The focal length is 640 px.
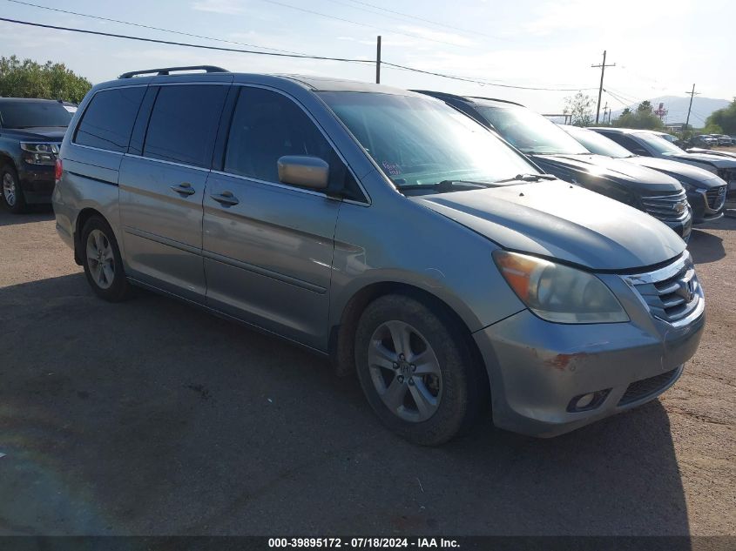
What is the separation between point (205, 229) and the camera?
4164 millimetres

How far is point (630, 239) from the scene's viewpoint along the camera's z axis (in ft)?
10.4

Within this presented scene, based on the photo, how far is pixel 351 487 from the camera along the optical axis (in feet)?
9.66

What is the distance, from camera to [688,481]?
3039 millimetres

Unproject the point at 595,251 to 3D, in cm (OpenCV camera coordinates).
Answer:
(105, -11, 295)

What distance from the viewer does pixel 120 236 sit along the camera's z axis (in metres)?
5.05

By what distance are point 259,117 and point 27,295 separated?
10.3 feet

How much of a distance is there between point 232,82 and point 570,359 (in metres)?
2.89

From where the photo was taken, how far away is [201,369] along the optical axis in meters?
4.25

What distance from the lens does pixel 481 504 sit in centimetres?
284

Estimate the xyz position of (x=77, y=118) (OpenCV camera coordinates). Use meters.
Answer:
(-2.56, -1.38, 5.63)

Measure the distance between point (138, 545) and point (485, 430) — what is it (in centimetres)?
184

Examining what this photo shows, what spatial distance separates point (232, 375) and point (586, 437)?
7.16 ft

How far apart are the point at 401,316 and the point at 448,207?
0.59 m

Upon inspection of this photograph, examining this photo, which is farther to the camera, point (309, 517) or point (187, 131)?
point (187, 131)

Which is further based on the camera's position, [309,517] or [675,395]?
[675,395]

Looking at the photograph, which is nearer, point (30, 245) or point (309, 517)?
point (309, 517)

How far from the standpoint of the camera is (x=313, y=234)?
3543 mm

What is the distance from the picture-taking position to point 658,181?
8016mm

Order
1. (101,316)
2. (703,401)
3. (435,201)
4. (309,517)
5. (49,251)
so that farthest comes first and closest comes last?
(49,251) > (101,316) > (703,401) > (435,201) > (309,517)

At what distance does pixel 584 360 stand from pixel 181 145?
310 cm

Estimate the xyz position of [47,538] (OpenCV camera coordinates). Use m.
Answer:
(-1.28, 1.05, 2.56)

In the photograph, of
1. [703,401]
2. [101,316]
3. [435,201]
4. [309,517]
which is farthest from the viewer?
[101,316]
